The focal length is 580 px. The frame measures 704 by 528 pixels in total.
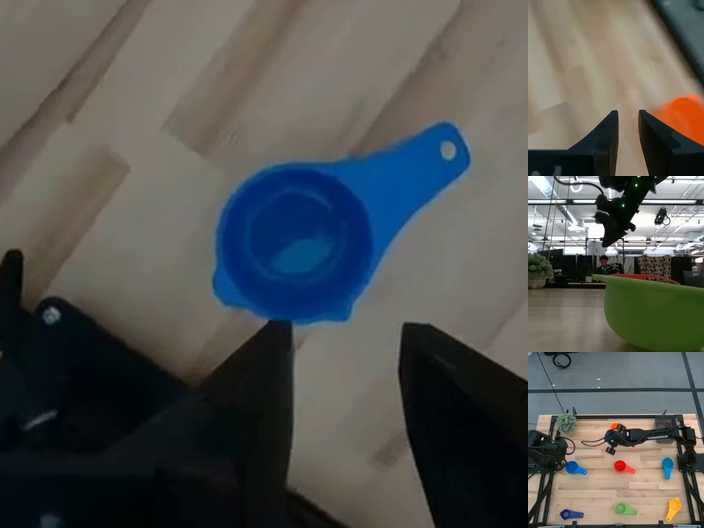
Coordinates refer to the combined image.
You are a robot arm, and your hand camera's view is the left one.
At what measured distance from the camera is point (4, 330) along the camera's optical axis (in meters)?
0.321

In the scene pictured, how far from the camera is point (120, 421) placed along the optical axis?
324 mm

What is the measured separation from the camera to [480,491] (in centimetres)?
7.1

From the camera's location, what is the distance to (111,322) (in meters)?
0.344

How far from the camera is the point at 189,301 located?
341 millimetres

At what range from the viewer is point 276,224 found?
32.8 cm

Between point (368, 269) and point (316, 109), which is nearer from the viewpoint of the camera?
point (368, 269)

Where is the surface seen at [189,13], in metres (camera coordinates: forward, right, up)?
(0.316, -0.041, 0.137)

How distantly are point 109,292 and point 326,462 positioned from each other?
166 millimetres

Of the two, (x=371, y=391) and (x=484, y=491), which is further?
(x=371, y=391)

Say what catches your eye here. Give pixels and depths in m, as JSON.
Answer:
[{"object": "blue cup", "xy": [307, 242], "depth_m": 0.330}]

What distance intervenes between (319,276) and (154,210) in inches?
3.96

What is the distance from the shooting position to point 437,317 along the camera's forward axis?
0.342 metres

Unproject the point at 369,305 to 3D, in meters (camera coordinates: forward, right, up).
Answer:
(0.341, 0.063, -0.024)

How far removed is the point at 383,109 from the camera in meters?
0.323

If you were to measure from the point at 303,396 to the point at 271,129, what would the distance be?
158 millimetres

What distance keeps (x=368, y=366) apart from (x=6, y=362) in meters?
0.202

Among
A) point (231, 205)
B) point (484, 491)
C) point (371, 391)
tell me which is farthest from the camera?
point (371, 391)
